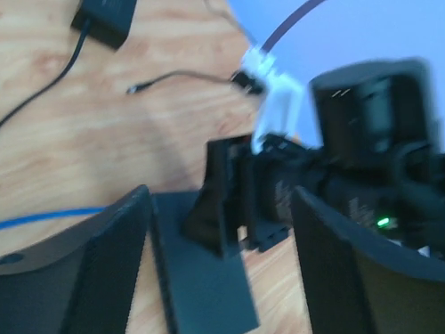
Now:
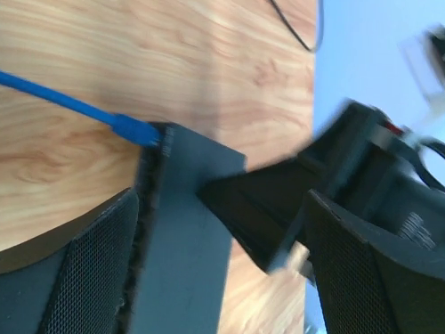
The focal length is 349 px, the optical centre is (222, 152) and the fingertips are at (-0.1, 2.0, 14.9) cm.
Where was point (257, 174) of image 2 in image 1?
[198, 204]
